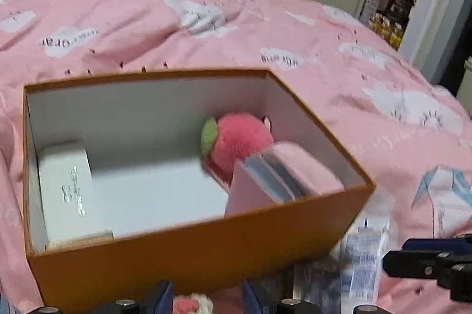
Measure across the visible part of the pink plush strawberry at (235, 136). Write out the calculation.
Physical span ≈ 9.3 cm
Edges: (204, 167), (256, 116)
Span in pixels = √((256 - 204)² + (167 - 116)²) = 73 px
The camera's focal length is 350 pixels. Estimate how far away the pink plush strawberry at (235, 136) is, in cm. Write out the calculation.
Depth = focal length × physical span / span in pixels = 350 × 9.3 / 73 = 44.6 cm
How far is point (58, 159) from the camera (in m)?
0.377
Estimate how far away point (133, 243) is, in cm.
22.8
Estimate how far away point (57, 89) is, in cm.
33.7
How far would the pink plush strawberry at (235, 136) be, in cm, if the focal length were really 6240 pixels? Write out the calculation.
Depth = focal length × physical span / span in pixels = 6240 × 9.3 / 73 = 795.0 cm
